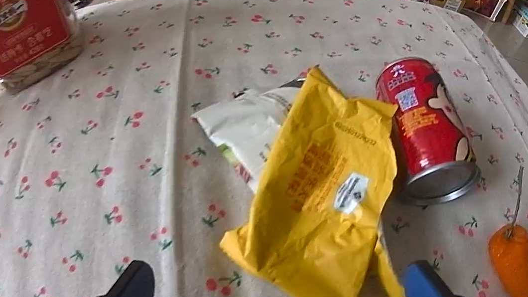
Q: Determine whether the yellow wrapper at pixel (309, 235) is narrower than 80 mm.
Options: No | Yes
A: Yes
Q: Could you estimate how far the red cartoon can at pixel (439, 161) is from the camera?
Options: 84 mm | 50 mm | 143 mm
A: 143 mm
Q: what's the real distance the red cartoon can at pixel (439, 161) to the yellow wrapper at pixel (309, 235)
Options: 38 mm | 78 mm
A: 78 mm
